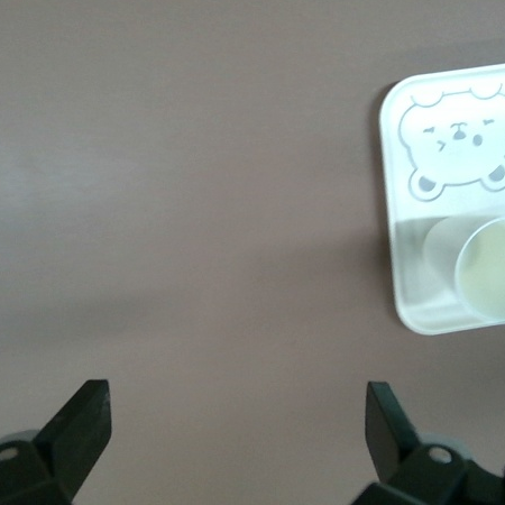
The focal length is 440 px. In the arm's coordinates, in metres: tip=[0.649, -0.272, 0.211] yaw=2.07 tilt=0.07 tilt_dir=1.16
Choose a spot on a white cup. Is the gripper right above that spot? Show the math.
White cup: pixel (499, 263)
Spot straight below the gripper: (243, 276)
Gap right in the image ≈ 0.215 m
Gap up in the image ≈ 0.012 m
Image right, in the arm's axes = (cos(yaw), sin(yaw)) = (cos(2.07), sin(2.07)) = (-0.479, 0.878)
Image up, in the arm's axes = (-sin(yaw), cos(yaw)) = (-0.878, -0.479)
Move = gap right * image right + gap up * image up = 0.215 * (-0.479, 0.878) + 0.012 * (-0.878, -0.479) = (-0.114, 0.183) m
New position = tip + move = (0.649, -0.272) + (-0.114, 0.183) = (0.535, -0.089) m
Length of the move = sqrt((-0.114)^2 + 0.183^2) = 0.216 m
Lined up (within 0.02 m)? 0.216 >= 0.02, so no
